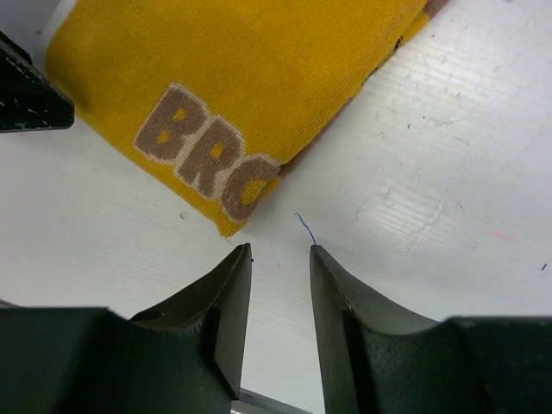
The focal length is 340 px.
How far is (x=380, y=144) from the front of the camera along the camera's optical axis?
7.05 inches

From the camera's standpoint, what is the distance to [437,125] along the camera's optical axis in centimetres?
17.3

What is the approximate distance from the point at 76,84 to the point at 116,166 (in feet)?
0.17

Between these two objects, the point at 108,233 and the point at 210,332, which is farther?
the point at 108,233

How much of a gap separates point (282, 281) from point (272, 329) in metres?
0.04

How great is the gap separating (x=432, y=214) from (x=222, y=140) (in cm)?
12.0

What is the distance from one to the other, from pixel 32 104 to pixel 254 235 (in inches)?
4.82

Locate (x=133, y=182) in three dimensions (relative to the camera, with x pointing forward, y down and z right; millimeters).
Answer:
(201, -18, -89)

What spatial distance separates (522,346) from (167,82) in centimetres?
16.3

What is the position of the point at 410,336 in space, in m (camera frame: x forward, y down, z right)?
(0.042, 0.015, 0.016)

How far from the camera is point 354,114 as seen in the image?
0.17m

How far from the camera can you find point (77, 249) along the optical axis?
0.22 m

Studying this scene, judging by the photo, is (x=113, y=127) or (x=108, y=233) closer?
(x=113, y=127)

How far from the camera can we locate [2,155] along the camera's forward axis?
0.670 feet

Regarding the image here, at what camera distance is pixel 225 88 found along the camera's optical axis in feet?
0.51

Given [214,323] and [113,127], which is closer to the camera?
[214,323]

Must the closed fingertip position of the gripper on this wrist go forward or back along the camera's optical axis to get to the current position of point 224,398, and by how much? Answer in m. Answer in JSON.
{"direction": "back", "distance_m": 0.064}

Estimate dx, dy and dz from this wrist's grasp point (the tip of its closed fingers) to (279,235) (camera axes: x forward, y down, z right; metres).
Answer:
(0.053, -0.004, 0.000)

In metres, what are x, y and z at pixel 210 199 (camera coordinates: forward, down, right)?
(0.169, -0.006, -0.036)

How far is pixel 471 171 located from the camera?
17.9 centimetres

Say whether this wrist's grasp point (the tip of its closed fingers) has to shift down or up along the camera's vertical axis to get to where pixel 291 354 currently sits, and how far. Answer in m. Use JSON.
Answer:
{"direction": "down", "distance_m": 0.078}

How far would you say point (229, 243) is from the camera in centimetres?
20.8

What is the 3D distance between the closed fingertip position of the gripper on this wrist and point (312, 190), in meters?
0.06

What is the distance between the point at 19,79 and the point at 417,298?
0.22 m

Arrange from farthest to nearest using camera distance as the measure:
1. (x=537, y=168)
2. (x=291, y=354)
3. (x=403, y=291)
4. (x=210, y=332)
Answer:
(x=291, y=354) > (x=403, y=291) > (x=537, y=168) > (x=210, y=332)

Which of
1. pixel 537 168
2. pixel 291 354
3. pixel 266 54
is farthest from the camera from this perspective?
pixel 291 354

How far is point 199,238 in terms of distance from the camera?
209mm
